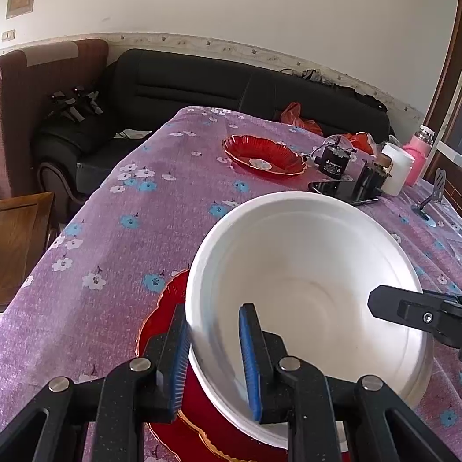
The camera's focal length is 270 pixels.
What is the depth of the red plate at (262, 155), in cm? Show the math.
Actual size ~ 18.0 cm
Opposite edges: (223, 140), (304, 171)
Apparent size = sqrt((304 - 223)**2 + (171 - 140)**2) = 87 px
Distance = focal length * actual size / apparent size = 270 * 18.0 / 87 = 55.9 cm
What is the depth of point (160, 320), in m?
0.196
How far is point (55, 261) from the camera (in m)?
0.261
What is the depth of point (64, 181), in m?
1.279
